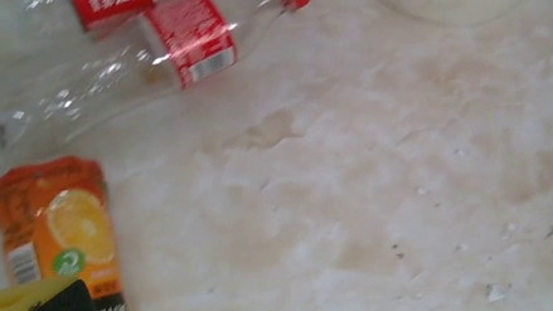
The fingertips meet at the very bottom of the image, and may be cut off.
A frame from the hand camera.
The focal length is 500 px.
### lateral delta fingertips to the barcode @ [198, 71]
Use mm.
Lining my fingers up with the barcode @ [198, 71] takes a sideways move of 98 mm to the left.

### Is the bottle @ [38, 102] sitting left or right of the fingertips?
The bottle @ [38, 102] is positioned to the gripper's left.

### Along the gripper's pointing direction, would the bottle @ [38, 102] lie beyond a 400 mm advance?
no

### What's the distance to the barcode @ [198, 71] from the camera position in mm?
In camera coordinates, the barcode @ [198, 71] has a depth of 348 mm.

